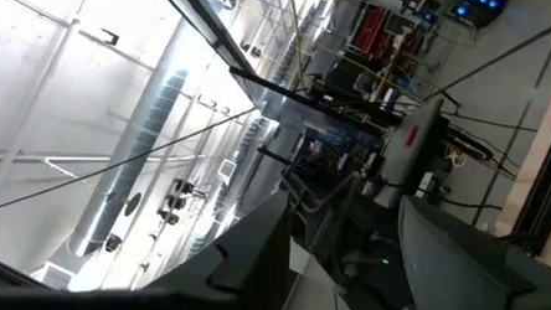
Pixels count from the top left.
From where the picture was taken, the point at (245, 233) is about 3.2 in away.
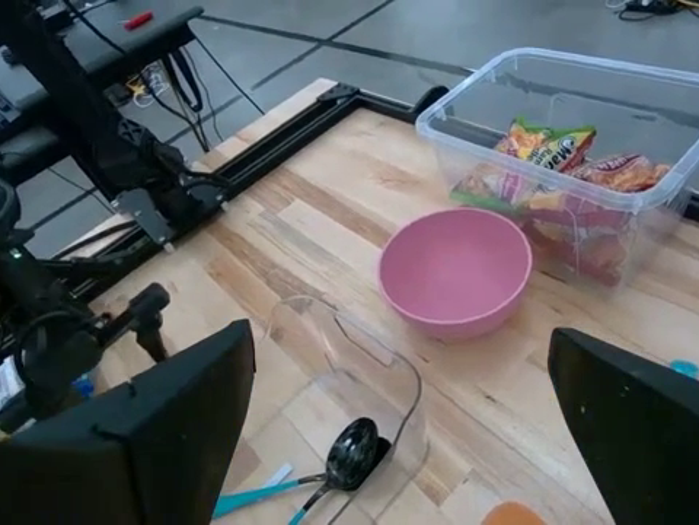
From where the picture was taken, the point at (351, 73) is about 117.3 in away.
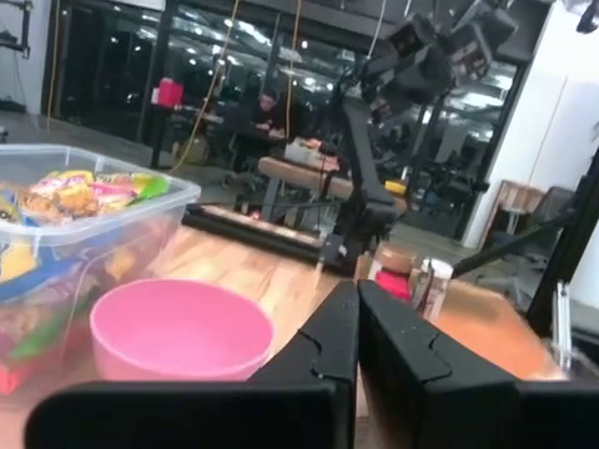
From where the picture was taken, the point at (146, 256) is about 16.7 in away.
